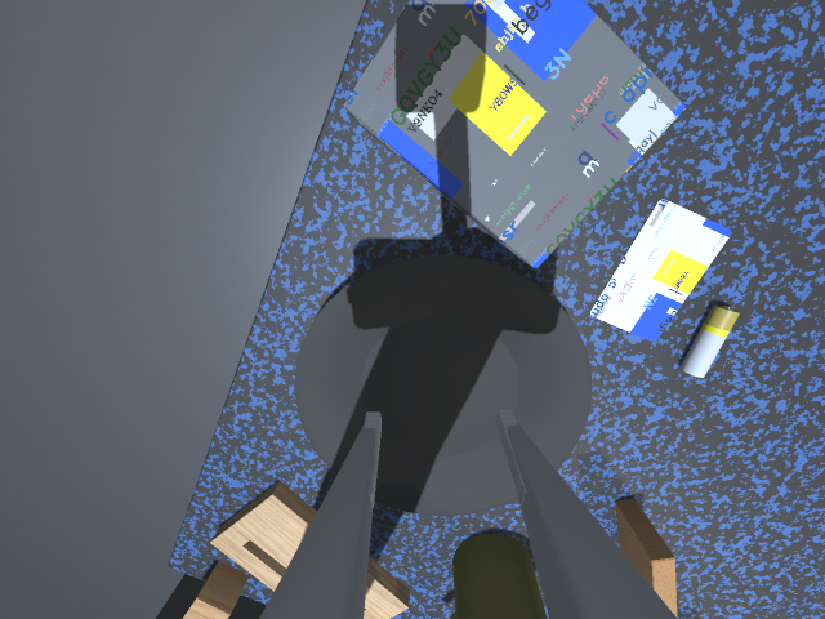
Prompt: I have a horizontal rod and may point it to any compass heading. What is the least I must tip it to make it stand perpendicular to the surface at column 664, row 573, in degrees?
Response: 90 degrees

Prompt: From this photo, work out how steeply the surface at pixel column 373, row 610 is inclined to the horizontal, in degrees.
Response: 0 degrees

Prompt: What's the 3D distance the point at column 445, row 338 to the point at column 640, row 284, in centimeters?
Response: 13.9 centimetres

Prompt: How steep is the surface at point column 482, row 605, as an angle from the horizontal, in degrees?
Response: 90 degrees

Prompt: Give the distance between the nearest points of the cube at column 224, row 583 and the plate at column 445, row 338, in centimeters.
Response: 18.0 centimetres

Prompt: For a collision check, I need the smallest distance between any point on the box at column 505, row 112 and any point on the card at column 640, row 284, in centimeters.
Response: 4.6 centimetres

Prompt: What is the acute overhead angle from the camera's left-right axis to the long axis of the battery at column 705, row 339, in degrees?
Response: 77 degrees

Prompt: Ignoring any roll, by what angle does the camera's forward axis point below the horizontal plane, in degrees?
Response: 72 degrees

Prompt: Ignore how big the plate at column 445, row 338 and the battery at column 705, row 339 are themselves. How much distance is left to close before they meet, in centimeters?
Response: 6.9 centimetres

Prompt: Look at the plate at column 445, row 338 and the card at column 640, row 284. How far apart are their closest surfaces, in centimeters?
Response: 2.5 centimetres

